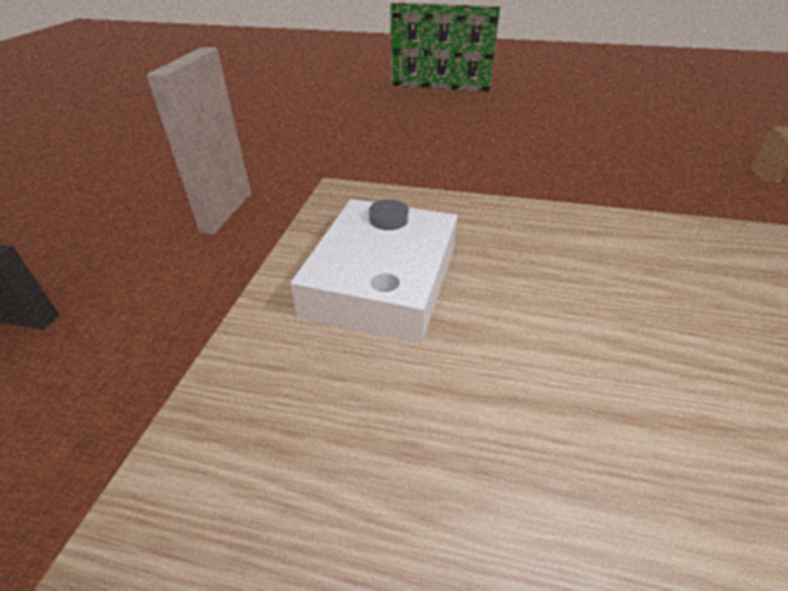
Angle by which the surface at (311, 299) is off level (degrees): 90
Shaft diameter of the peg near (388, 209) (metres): 0.051
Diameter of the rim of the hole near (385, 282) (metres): 0.032
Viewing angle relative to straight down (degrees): 48
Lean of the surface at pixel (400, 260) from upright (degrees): 90
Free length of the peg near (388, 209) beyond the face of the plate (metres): 0.015
